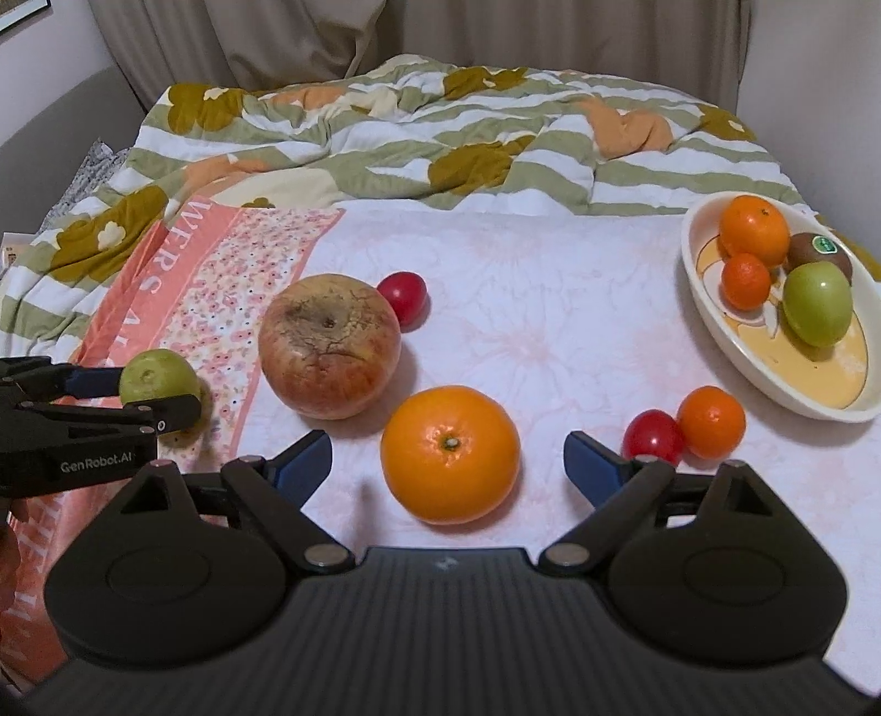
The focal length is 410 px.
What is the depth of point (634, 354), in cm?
21.5
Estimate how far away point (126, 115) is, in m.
1.00
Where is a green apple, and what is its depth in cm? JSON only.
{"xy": [157, 374], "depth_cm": 19.0}
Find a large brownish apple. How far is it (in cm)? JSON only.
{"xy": [328, 341], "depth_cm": 17.2}
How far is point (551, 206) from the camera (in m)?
0.53
